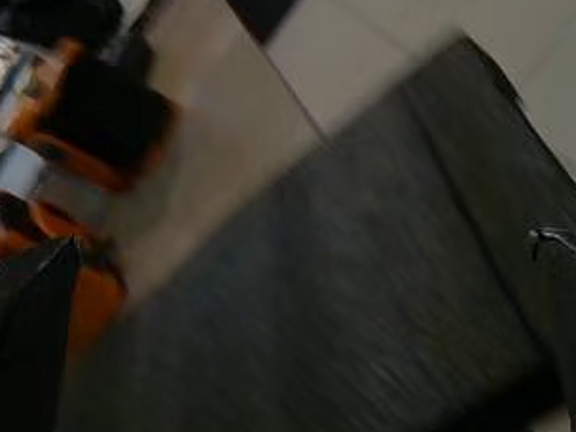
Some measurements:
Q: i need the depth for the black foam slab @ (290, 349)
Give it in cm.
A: 22.5
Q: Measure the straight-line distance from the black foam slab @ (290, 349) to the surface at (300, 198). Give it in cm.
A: 6.0
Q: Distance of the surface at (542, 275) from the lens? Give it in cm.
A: 10.9
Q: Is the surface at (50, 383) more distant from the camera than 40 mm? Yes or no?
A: yes
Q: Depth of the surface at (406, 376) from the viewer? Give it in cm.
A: 18.5
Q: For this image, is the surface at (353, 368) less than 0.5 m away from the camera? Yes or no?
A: yes
